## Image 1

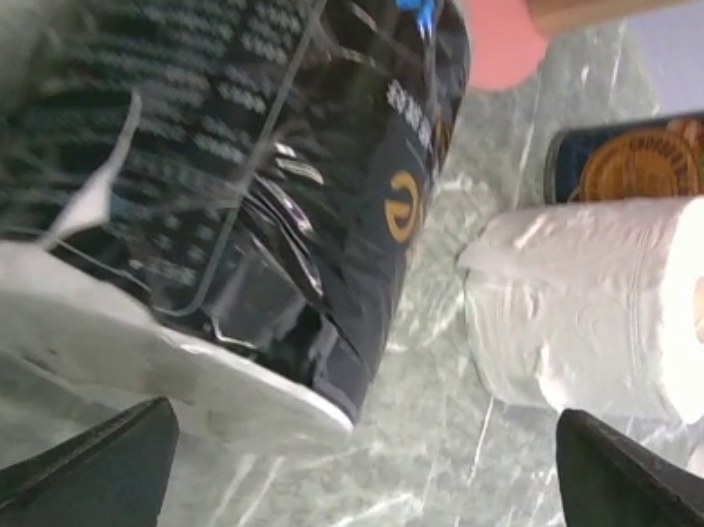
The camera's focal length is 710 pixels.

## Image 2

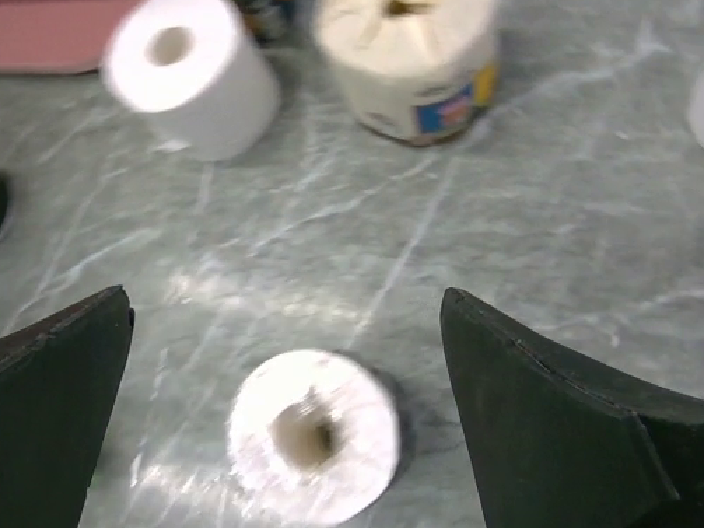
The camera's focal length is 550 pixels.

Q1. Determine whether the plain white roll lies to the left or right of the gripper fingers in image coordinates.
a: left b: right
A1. a: left

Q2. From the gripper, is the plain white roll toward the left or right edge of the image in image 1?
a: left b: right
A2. b: right

